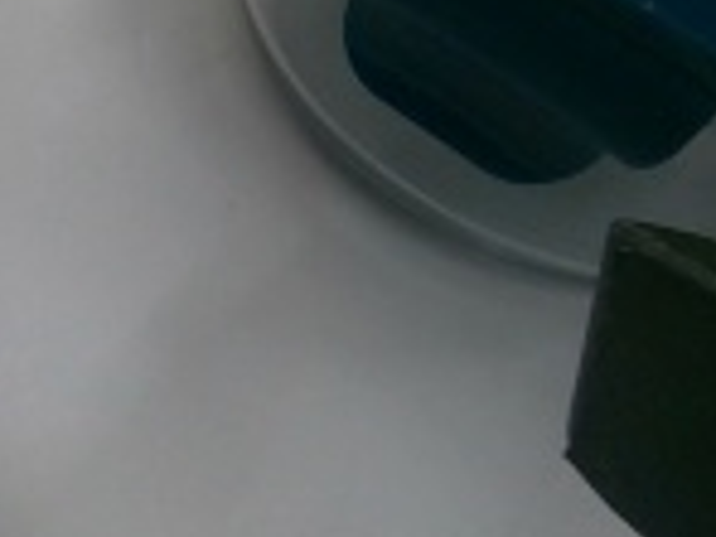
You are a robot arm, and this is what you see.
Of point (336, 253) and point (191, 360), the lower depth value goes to point (191, 360).
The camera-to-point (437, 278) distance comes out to 19 cm.
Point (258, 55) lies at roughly 20 cm from the camera.
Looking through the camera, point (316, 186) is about 19 cm away.
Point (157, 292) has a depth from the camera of 16 cm.
